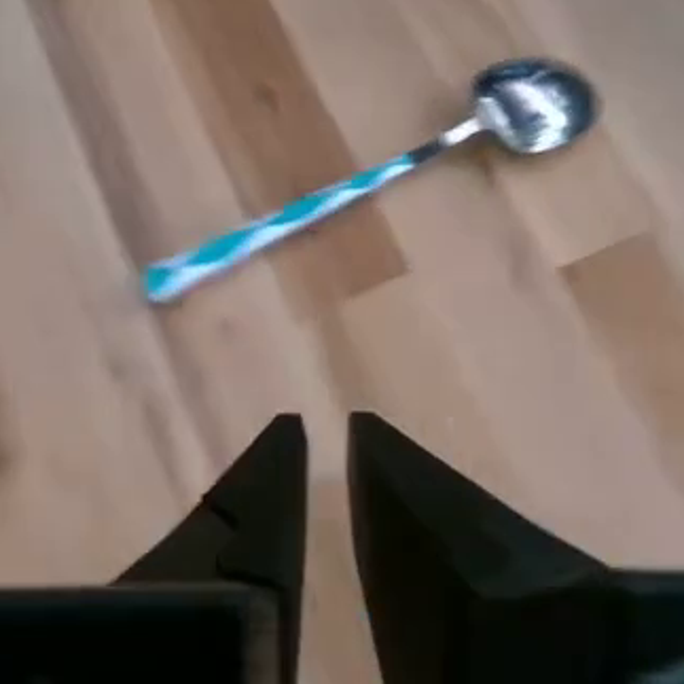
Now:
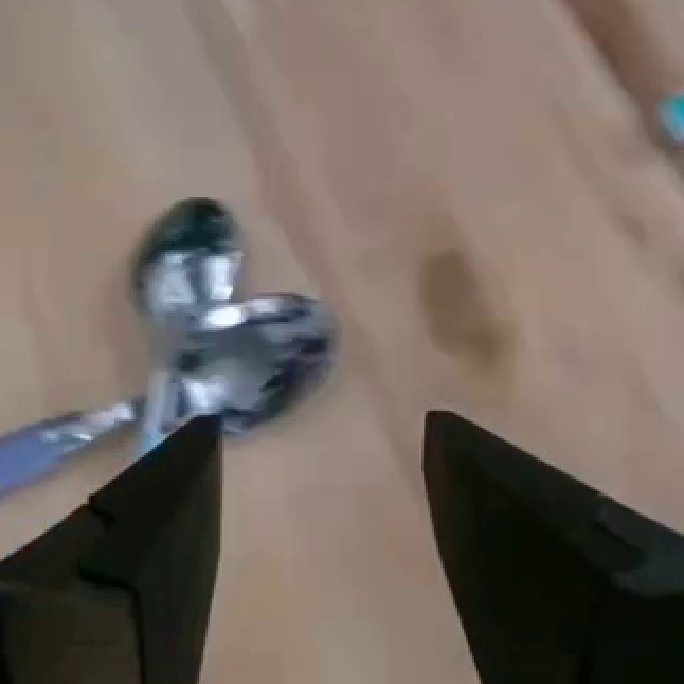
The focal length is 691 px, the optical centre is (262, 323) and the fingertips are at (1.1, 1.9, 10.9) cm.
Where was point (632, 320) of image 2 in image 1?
[105, 443]
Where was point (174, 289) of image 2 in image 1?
out of view
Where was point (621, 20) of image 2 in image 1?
[134, 198]
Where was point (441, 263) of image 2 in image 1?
out of view
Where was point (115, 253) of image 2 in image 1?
out of view
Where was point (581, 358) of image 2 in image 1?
[62, 475]
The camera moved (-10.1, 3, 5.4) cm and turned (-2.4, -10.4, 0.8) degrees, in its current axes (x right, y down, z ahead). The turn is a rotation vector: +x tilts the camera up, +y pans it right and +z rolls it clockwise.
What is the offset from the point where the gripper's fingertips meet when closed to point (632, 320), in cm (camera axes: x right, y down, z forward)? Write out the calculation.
In image 1: (105, 443)
Lens distortion: small
Corrected for the turn = (105, 443) rotated by (2.4, 10.4, -0.8) degrees = (235, 412)
Shift in x = 235 - 632 = -397 px
Pixels from centre = 235 - 262 = -27 px
Depth = (focal length × move right - pixels from centre × move ahead) / shift = (691 × (-10.1) - (-27) × 5.4) / (-397) = (-6979.1 - (-145.8)) / (-397) = -6833.3 / (-397) = 17.2 cm
Right of the camera = (x - centre x) × depth / focal length = (632 - 262) × 17.2 / 691 = 9.2 cm
Down from the camera = (y - centre y) × depth / focal length = (320 - 323) × 17.2 / 691 = -0.1 cm
Offset = (right, down, depth) - fingertips = (9.2, -0.1, 17.2) - (1.1, 1.9, 10.9) = (8.1, -2.0, 6.3) cm
Between the fingers? no
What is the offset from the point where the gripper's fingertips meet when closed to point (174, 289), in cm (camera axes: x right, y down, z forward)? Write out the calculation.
In image 1: out of view, so can't triangulate
Depth ≈ 19.2 cm
Right of the camera = (x - centre x) × depth / focal length = (174 - 262) × 19.2 / 691 = -2.4 cm
Down from the camera = (y - centre y) × depth / focal length = (289 - 323) × 19.2 / 691 = -0.9 cm
Offset = (right, down, depth) - fingertips = (-2.4, -0.9, 19.2) - (1.1, 1.9, 10.9) = (-3.5, -2.8, 8.3) cm
Between the fingers? no
